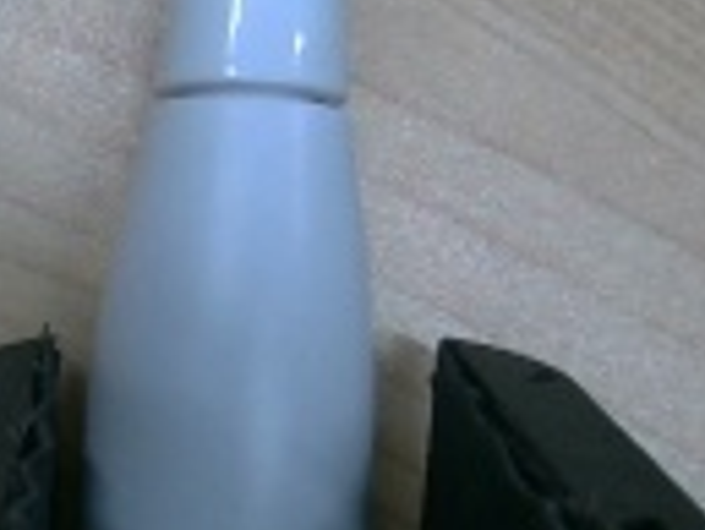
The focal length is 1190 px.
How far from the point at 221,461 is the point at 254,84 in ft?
0.087

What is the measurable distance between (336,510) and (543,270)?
1.71 inches

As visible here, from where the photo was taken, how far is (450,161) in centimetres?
11.6

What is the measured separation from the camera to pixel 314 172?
85mm

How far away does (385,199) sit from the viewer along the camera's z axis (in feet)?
0.378

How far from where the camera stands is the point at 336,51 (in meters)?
0.088

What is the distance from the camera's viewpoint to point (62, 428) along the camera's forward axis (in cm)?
9.5

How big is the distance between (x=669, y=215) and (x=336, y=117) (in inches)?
1.79

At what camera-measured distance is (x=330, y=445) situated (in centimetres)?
8.3

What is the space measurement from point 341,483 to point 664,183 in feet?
0.173

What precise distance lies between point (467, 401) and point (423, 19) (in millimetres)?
43

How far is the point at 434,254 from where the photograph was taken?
116 millimetres

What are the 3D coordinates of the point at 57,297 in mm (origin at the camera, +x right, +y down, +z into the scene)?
(-28, 3, 108)

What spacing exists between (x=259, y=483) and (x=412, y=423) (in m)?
0.038

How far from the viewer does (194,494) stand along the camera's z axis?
7.9 cm

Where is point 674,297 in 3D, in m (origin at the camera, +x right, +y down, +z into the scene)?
(0.030, 0.003, 0.121)

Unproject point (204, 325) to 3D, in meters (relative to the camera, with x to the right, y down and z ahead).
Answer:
(-0.010, 0.004, 0.081)

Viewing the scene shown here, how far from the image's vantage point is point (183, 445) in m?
0.080
